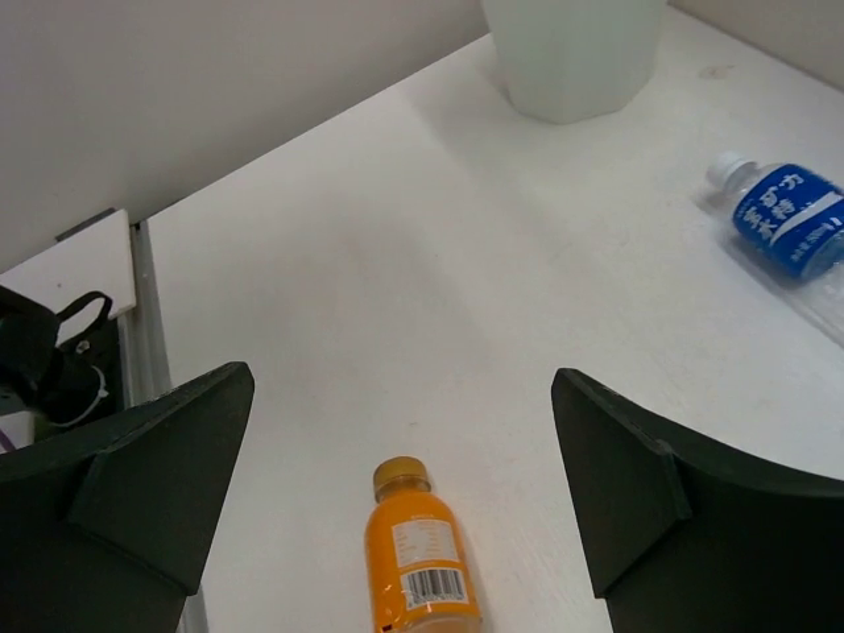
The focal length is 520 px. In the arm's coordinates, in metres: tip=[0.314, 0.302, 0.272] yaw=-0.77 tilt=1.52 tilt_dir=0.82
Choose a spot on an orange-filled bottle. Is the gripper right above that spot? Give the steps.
Orange-filled bottle: pixel (420, 569)
Going straight down, the gripper lands at: (512, 561)
Offset right in the image ≈ -0.045 m
Offset up in the image ≈ -0.015 m
Image right, in the arm's axes = (cos(yaw), sin(yaw)) = (cos(-0.77), sin(-0.77)) = (0.718, -0.696)
Image up, in the arm's axes = (-sin(yaw), cos(yaw)) = (0.696, 0.718)
Move = offset right × image right + offset up × image up = -0.045 × (0.718, -0.696) + (-0.015) × (0.696, 0.718) = (-0.043, 0.021) m
Target = tip + move = (0.314, 0.302) + (-0.043, 0.021) = (0.271, 0.323) m
Length of the move = √((-0.043)² + 0.021²) = 0.048 m
Lined up (within 0.02 m)? 0.048 ≥ 0.02, so no
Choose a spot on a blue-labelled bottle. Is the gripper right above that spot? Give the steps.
Blue-labelled bottle: pixel (785, 218)
Going straight down, the gripper lands at: (512, 561)
Offset right in the image ≈ 0.222 m
Offset up in the image ≈ 0.203 m
Image right, in the arm's axes = (cos(yaw), sin(yaw)) = (cos(-0.77), sin(-0.77)) = (0.718, -0.696)
Image up, in the arm's axes = (-sin(yaw), cos(yaw)) = (0.696, 0.718)
Move = offset right × image right + offset up × image up = 0.222 × (0.718, -0.696) + 0.203 × (0.696, 0.718) = (0.301, -0.009) m
Target = tip + move = (0.314, 0.302) + (0.301, -0.009) = (0.615, 0.293) m
Length of the move = √(0.301² + (-0.009)²) = 0.301 m
Lined up (within 0.02 m)? 0.301 ≥ 0.02, so no
